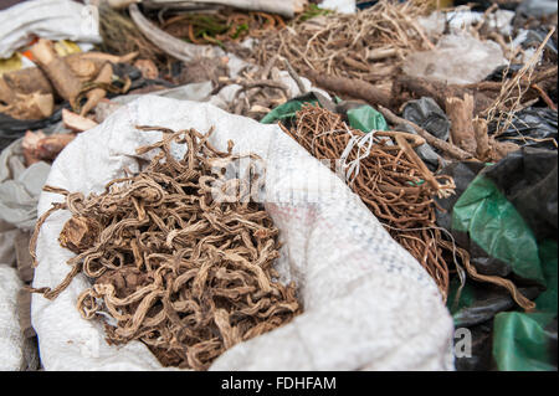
> Checking: how far is the white woven sack @ (x=316, y=256) from my camera right now (centimetres)? Tell me briefly.
Estimated at 42.6 cm.
